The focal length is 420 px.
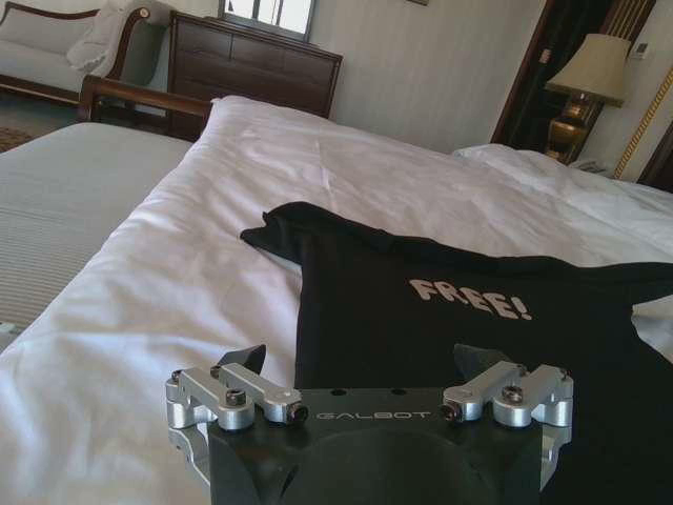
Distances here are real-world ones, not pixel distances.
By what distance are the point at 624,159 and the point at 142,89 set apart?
2425mm

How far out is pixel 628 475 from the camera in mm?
331

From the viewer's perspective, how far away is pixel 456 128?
11.970ft

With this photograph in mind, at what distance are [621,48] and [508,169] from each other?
51.11 inches

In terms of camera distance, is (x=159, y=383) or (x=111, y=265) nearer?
(x=159, y=383)

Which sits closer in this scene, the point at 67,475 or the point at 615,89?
the point at 67,475

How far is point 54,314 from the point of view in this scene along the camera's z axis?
1.142ft

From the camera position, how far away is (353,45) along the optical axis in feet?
10.698

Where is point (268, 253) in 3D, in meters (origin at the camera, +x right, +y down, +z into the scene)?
(-0.088, -0.007, 0.527)

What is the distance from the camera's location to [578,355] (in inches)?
18.69

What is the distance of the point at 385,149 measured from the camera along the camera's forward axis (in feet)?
4.377

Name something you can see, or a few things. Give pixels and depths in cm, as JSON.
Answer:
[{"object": "T-shirt", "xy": [368, 285], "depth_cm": 48.4}]

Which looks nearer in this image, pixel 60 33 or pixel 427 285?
pixel 427 285

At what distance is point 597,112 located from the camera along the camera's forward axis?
8.307ft

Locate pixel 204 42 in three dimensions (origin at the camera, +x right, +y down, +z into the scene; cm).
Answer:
(-88.2, -142.5, 271.3)

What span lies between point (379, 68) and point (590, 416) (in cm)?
342.2

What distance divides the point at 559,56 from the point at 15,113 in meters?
3.977

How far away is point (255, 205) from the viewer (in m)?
0.662
